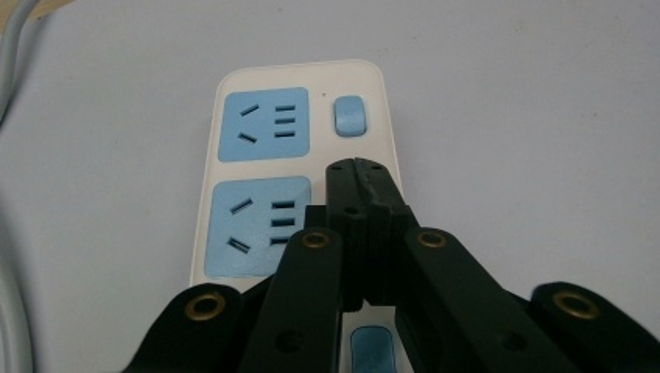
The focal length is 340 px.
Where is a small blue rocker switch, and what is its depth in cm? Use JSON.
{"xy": [349, 115], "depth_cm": 12.9}
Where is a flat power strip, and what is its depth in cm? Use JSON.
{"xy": [296, 156], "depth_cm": 12.3}
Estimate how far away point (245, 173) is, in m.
0.121
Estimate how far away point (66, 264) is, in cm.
14.0
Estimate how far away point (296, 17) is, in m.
0.204
